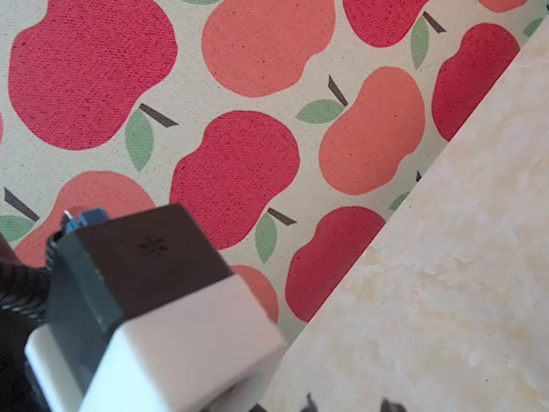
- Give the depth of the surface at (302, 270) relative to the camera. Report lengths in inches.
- 26.6 inches from the camera.
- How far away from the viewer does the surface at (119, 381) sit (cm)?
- About 9.6 centimetres.
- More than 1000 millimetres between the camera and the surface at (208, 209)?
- No.
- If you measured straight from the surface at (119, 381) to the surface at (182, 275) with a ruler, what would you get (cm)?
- They're about 2.2 centimetres apart.
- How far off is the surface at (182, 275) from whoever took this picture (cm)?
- Looks like 10.6 centimetres.
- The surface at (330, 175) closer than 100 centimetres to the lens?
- Yes.
